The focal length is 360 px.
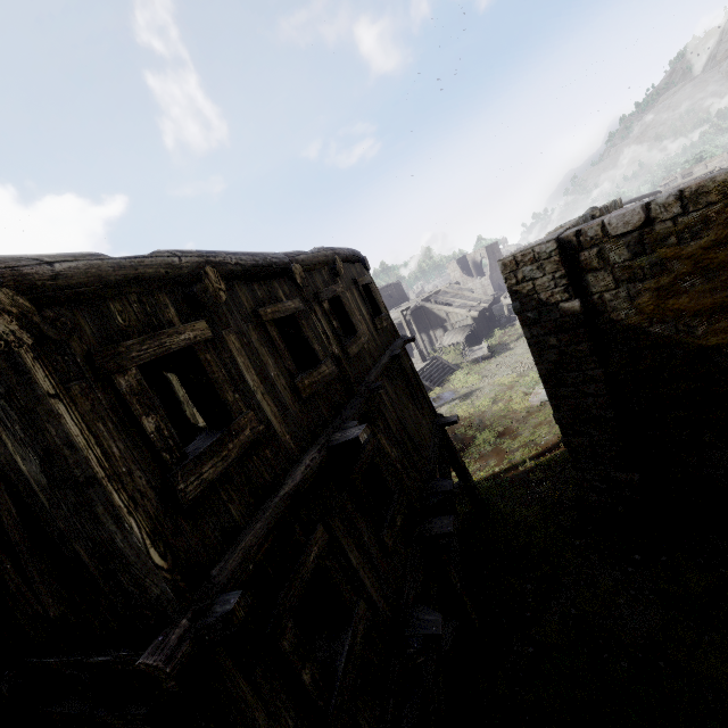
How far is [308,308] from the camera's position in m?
6.52

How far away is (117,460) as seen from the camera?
275 cm

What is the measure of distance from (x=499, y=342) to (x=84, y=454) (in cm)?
3266

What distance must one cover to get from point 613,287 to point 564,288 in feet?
2.90

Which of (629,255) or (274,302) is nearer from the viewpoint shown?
(274,302)

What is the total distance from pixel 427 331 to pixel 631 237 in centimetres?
3268

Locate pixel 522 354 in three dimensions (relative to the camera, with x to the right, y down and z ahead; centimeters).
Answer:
(1156, -70, 2652)

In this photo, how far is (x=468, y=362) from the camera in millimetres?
29594

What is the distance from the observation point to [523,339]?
98.0 feet

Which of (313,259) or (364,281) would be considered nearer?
(313,259)

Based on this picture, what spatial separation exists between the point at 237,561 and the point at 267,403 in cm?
187

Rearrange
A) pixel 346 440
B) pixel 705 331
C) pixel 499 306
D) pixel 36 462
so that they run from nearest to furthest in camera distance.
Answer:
1. pixel 36 462
2. pixel 346 440
3. pixel 705 331
4. pixel 499 306

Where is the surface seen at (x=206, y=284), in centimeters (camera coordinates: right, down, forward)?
(-186, -93, 429)

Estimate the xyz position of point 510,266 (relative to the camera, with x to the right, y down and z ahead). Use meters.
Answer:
(3.34, -2.22, 8.31)

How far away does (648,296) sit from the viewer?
23.4 ft

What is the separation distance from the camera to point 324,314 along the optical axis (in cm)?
701

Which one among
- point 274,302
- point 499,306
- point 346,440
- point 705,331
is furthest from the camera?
point 499,306

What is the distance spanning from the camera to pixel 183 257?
162 inches

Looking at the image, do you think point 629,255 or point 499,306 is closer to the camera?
point 629,255

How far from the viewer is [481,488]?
45.8ft

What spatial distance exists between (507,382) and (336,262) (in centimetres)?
1736

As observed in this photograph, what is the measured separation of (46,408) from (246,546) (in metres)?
1.91

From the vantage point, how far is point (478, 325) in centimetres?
3609
